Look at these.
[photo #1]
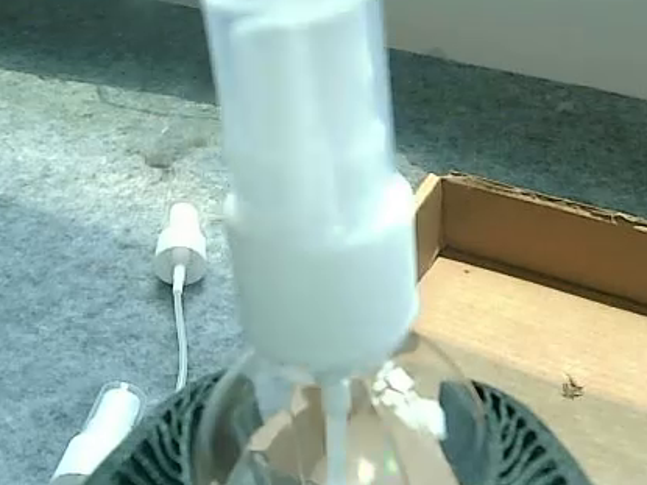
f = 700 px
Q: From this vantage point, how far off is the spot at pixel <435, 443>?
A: 8.9 cm
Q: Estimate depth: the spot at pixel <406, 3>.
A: 46.4 cm
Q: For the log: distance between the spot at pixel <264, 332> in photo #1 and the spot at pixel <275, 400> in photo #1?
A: 1.4 cm
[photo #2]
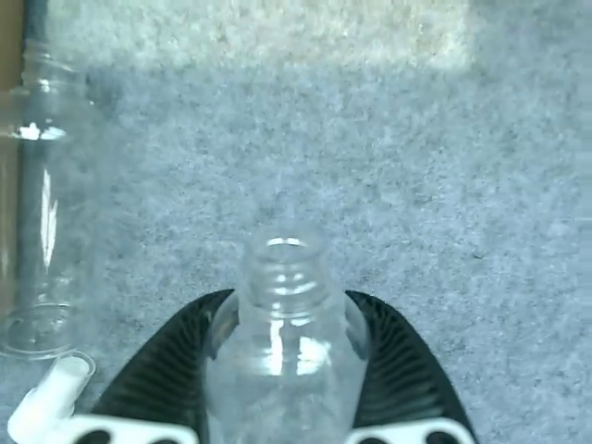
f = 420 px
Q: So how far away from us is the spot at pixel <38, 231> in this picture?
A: 18.0 cm
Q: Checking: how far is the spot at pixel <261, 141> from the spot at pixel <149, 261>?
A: 7.4 cm
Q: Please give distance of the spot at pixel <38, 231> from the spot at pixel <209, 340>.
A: 12.4 cm
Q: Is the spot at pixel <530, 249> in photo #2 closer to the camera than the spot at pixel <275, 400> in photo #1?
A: No
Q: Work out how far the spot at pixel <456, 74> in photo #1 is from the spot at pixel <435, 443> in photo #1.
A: 40.0 cm
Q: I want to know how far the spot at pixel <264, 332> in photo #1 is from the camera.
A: 8.1 cm
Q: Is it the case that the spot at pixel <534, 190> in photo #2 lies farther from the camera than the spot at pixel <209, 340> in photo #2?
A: Yes
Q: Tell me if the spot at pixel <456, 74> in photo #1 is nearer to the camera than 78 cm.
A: Yes
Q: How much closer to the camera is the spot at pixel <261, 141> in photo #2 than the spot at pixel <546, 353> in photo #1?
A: 10.4 cm
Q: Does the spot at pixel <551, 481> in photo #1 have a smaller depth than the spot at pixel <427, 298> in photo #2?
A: Yes
